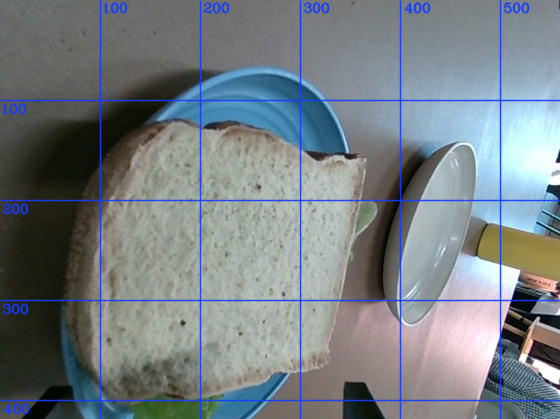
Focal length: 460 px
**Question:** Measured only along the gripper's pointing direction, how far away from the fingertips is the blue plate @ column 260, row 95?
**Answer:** 2.6 in

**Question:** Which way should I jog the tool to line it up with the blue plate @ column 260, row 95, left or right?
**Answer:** right

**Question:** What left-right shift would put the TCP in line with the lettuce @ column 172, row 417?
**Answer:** left: 0.7 in

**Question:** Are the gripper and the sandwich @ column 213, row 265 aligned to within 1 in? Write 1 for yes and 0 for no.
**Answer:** 0

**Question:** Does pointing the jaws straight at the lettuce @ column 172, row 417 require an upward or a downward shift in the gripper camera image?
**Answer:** down

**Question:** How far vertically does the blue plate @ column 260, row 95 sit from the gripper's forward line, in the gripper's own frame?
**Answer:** up: 4.7 in

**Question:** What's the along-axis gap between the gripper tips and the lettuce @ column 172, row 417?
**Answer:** 0.8 in

